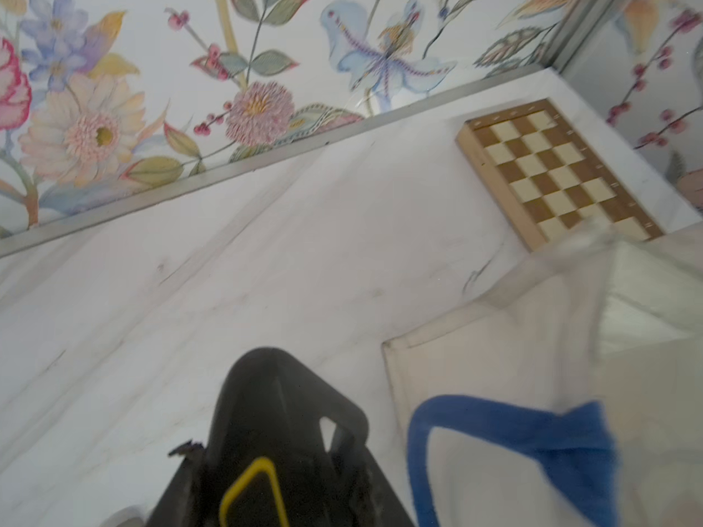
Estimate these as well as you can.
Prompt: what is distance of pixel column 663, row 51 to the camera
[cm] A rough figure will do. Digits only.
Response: 54

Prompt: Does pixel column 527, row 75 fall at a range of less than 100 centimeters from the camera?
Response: Yes.

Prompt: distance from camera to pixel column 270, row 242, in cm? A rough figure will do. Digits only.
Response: 41

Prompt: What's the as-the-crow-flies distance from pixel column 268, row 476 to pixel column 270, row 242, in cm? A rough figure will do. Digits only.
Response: 35

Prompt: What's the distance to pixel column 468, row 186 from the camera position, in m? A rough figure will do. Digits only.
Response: 0.48

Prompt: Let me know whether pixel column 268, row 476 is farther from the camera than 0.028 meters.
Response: Yes.

